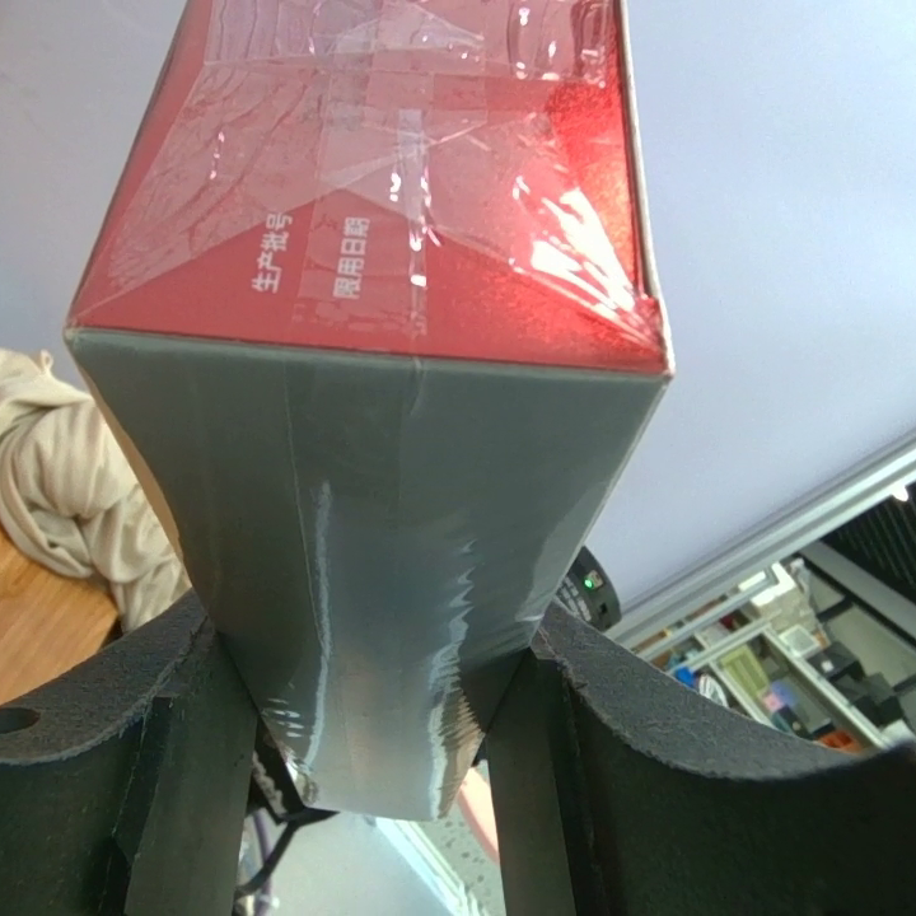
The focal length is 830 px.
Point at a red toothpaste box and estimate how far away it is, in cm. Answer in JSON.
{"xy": [368, 341], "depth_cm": 6.1}
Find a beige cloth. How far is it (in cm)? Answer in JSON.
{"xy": [40, 447], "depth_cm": 54.5}
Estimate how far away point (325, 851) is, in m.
0.689
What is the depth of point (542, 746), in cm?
8.4
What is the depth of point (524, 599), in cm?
8.9
